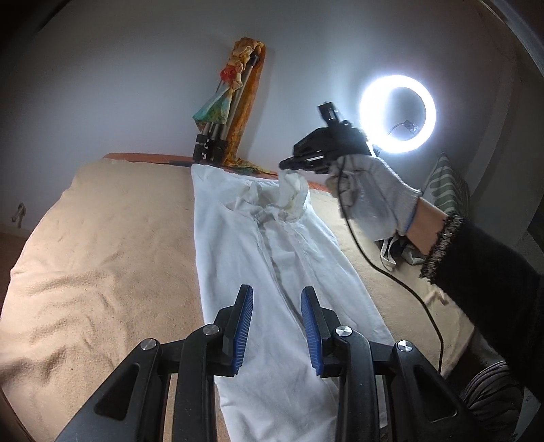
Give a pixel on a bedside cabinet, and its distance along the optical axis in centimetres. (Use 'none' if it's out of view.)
none
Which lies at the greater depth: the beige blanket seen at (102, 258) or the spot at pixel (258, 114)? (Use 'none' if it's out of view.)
the spot at pixel (258, 114)
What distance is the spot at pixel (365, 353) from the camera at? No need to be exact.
6 centimetres
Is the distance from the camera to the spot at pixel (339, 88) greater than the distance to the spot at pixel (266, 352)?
yes
